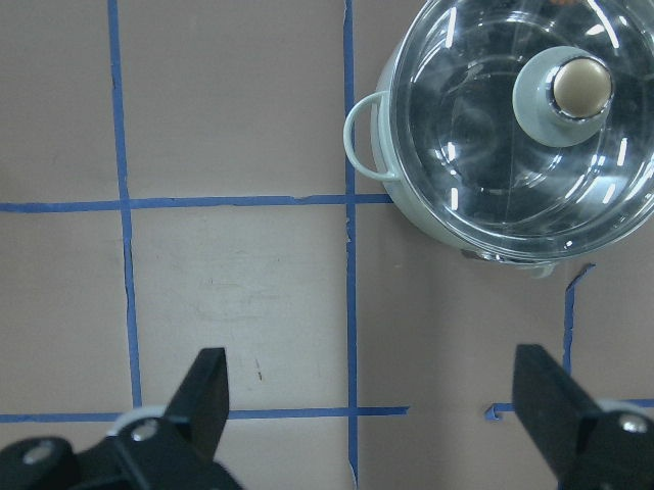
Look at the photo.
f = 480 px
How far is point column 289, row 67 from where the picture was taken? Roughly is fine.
approx. 49 centimeters
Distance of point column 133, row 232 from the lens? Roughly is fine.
approx. 51 centimeters
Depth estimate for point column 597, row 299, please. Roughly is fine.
approx. 52 centimeters
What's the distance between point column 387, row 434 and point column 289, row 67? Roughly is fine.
approx. 41 centimeters
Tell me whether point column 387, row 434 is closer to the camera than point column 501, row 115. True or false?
false
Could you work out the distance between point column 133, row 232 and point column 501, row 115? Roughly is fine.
approx. 39 centimeters
